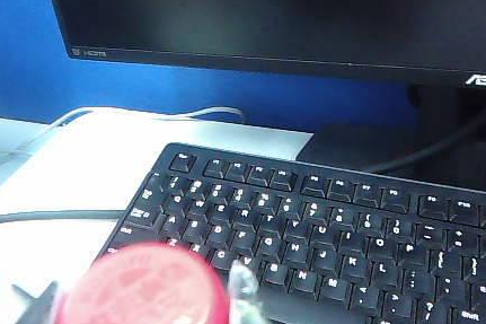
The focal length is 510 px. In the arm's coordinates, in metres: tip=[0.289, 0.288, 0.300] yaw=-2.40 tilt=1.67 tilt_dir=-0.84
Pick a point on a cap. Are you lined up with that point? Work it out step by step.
Cap: pixel (141, 300)
Spot straight below the gripper: (147, 288)
Error right in the image ≈ -0.001 m
Error up in the image ≈ -0.002 m
Image right, in the arm's axes = (cos(yaw), sin(yaw)) = (cos(-2.40), sin(-2.40)) = (-0.737, -0.675)
Image up, in the arm's axes = (-sin(yaw), cos(yaw)) = (0.675, -0.737)
Move = error right × image right + error up × image up = -0.001 × (-0.737, -0.675) + (-0.002) × (0.675, -0.737) = (-0.001, 0.002) m
Goal = tip + move = (0.289, 0.288) + (-0.001, 0.002) = (0.288, 0.290) m
Distance to move = √((-0.001)² + 0.002²) = 0.002 m
Lined up (within 0.02 m)? 0.002 < 0.02, so yes
